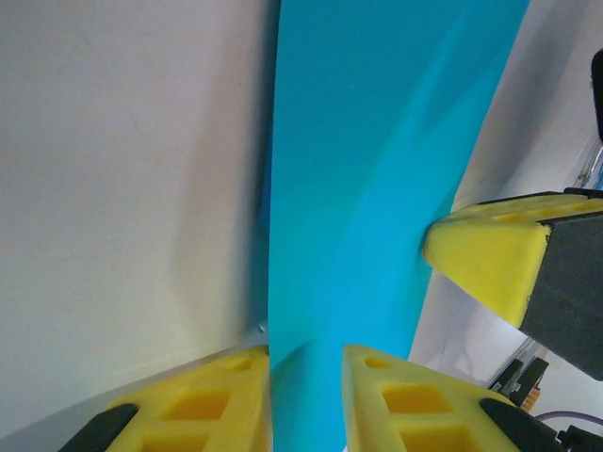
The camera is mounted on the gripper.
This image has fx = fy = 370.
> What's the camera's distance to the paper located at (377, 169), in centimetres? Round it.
10 centimetres.
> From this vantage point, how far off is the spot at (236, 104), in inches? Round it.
3 inches.
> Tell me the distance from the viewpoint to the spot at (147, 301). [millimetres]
69 millimetres.
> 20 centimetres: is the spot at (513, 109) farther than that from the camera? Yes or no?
No.
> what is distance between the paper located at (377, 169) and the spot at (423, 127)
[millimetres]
21 millimetres.
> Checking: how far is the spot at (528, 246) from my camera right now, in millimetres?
112 millimetres.
